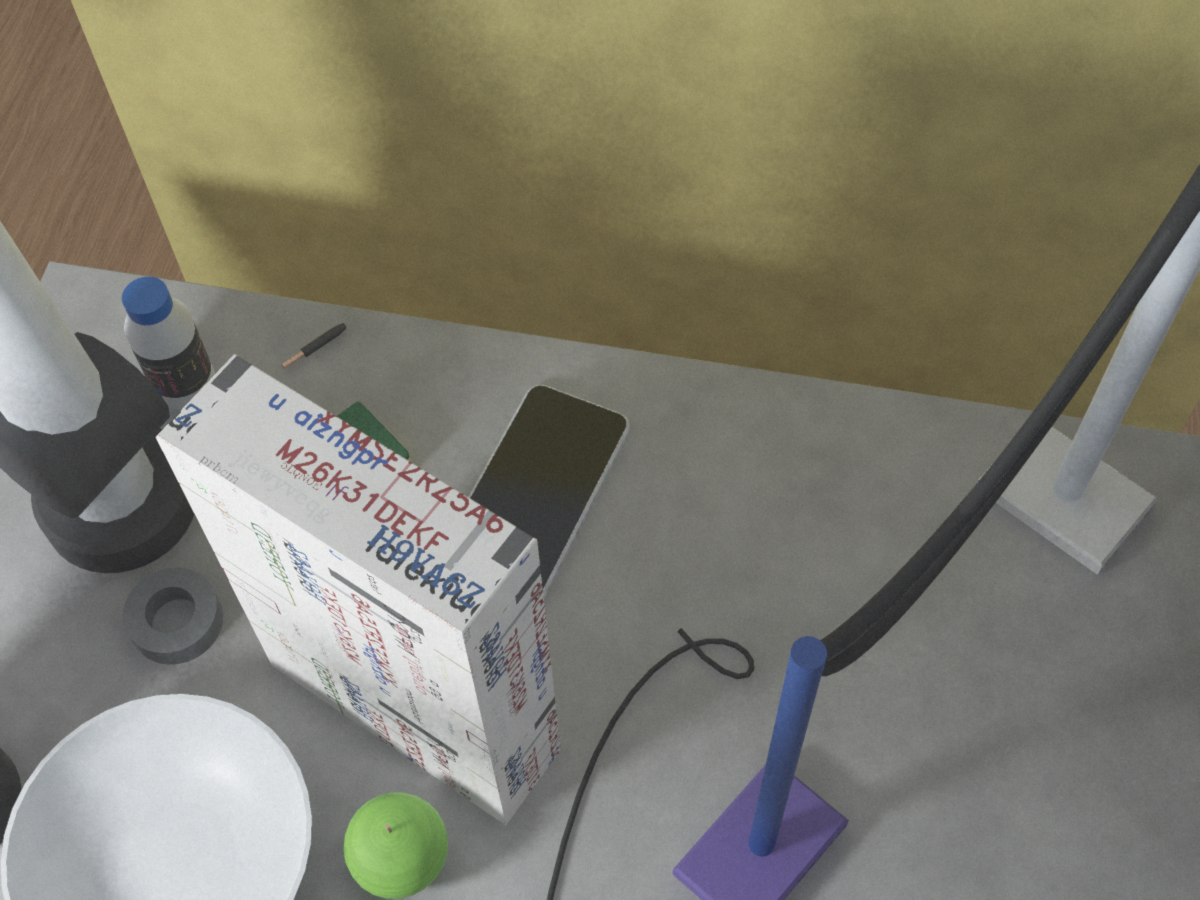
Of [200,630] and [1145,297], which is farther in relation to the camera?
[200,630]

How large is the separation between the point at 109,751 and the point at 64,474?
0.170 m

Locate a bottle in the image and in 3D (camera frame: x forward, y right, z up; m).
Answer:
(165,341), at (1.048, -0.286, 0.071)

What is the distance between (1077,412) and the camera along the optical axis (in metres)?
1.379

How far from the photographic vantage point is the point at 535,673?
2.779 feet

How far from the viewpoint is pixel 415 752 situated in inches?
37.64

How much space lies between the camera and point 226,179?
132.6cm

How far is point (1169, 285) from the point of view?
84.1 cm

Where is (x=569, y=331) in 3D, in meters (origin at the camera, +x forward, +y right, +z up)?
(1.423, -0.027, 0.106)

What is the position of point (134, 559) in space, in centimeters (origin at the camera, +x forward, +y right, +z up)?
(103.7, -30.3, -7.1)

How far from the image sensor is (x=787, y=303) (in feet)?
4.345

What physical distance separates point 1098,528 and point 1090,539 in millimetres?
10

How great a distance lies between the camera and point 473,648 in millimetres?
735

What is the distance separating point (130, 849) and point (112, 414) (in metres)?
0.261

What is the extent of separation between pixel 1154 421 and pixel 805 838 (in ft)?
2.010

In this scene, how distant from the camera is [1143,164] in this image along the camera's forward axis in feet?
3.626

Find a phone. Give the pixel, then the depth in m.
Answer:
(551, 469), 1.075 m
